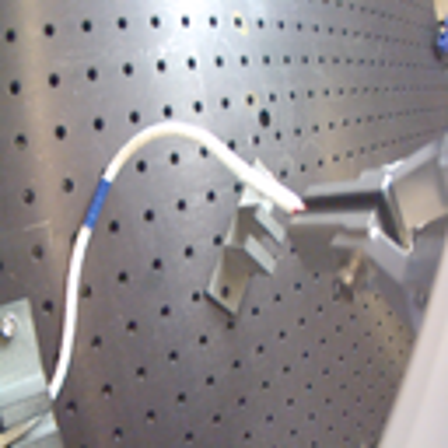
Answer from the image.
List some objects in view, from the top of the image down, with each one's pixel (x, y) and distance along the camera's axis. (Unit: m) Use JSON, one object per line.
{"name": "metal bracket", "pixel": [243, 253], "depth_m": 0.254}
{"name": "metal bracket", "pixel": [26, 411], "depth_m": 0.177}

